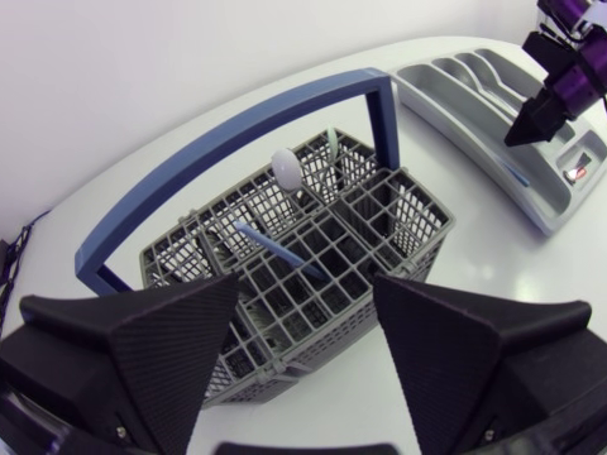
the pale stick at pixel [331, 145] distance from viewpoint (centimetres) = 23.1
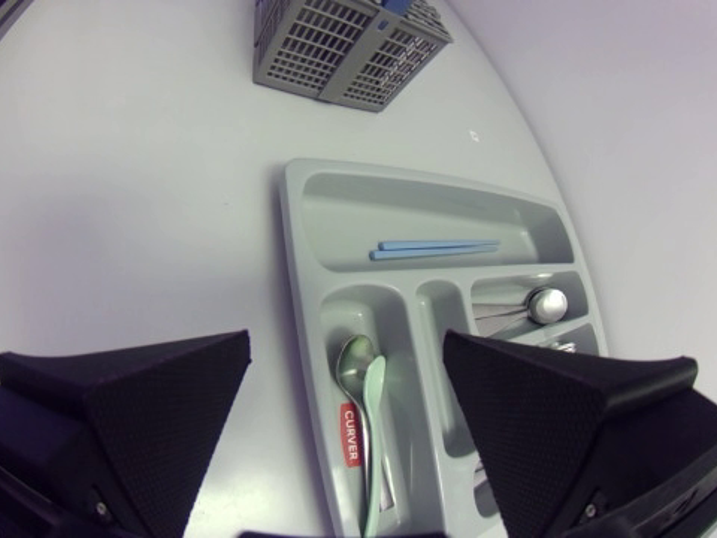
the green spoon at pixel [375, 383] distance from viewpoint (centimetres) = 21.8
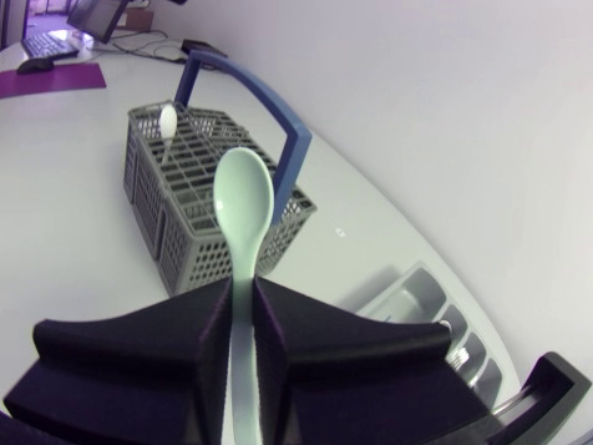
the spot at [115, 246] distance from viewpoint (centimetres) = 28.5
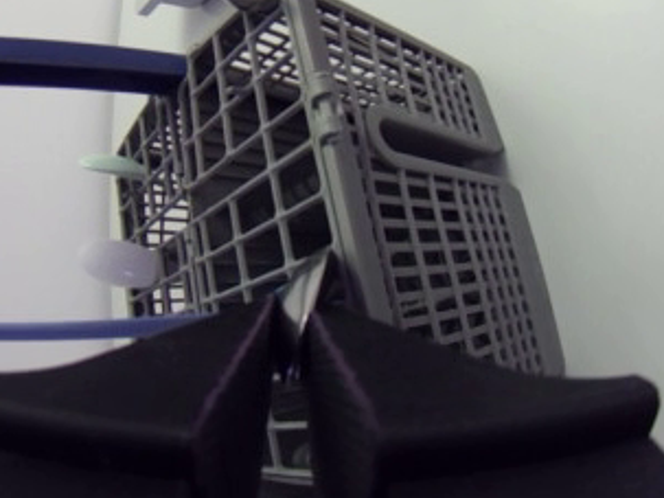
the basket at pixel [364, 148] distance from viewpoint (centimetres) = 13.7
